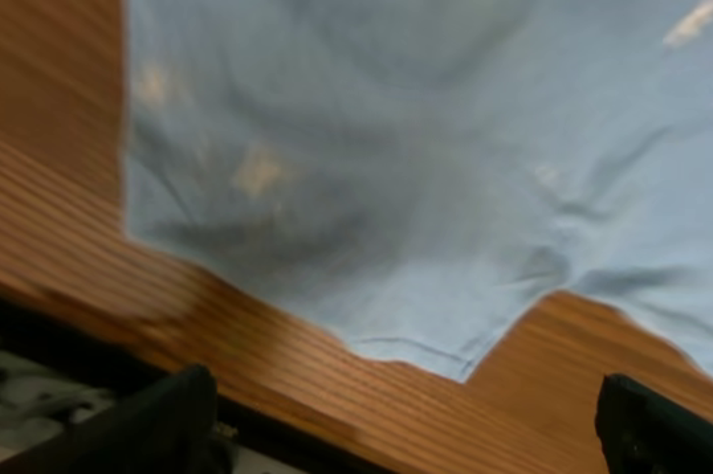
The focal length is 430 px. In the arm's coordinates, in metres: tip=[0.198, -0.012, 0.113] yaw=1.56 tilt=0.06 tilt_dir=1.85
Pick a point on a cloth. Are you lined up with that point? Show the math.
Cloth: at (418, 160)
Going straight down, the gripper lands at: (395, 201)
Error right in the image ≈ 0.011 m
Error up in the image ≈ 0.019 m
Image right, in the arm's axes = (cos(yaw), sin(yaw)) = (cos(1.56), sin(1.56)) = (0.011, 1.000)
Image up, in the arm's axes = (-sin(yaw), cos(yaw)) = (-1.000, 0.011)
Move = error right * image right + error up * image up = 0.011 * (0.011, 1.000) + 0.019 * (-1.000, 0.011) = (-0.019, 0.011) m
Goal = tip + move = (0.198, -0.012) + (-0.019, 0.011) = (0.179, -0.001) m
Length of the move = sqrt((-0.019)^2 + 0.011^2) = 0.022 m
Lined up (within 0.02 m)? 0.022 >= 0.02, so no
